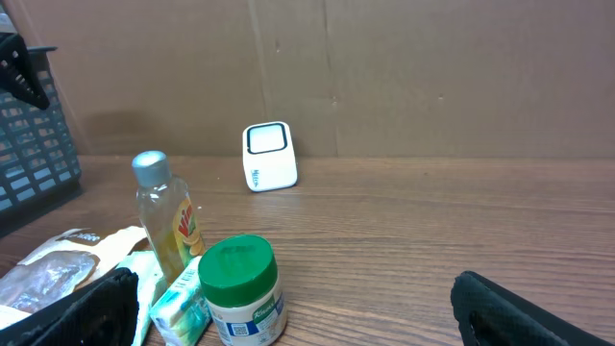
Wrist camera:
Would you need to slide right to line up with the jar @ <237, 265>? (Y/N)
N

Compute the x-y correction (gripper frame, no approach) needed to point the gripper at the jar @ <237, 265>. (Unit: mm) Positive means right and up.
(-57, -111)

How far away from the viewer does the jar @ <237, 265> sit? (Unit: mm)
264

